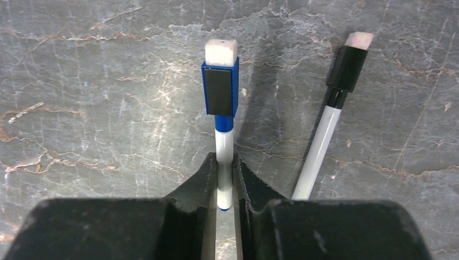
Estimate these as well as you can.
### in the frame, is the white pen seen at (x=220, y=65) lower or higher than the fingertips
higher

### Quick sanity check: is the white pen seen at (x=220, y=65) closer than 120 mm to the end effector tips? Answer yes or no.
yes

